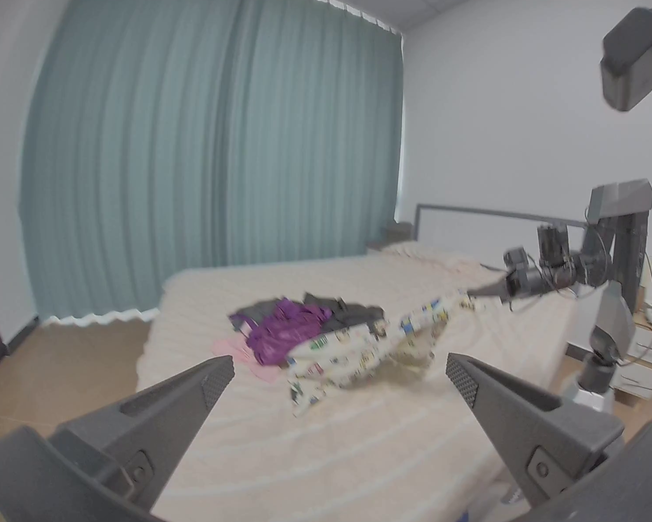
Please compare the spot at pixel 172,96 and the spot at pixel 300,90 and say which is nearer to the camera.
Pretty sure it's the spot at pixel 172,96.
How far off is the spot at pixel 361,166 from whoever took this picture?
Roughly 2.00 m.
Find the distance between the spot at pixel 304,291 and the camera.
1.08 m from the camera.
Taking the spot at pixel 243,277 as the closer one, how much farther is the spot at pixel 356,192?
Roughly 0.80 m farther from the camera.
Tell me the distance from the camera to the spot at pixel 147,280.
1.42 m.
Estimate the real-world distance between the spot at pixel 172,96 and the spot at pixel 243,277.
~1.36 m
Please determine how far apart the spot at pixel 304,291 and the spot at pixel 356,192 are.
roughly 1.29 m
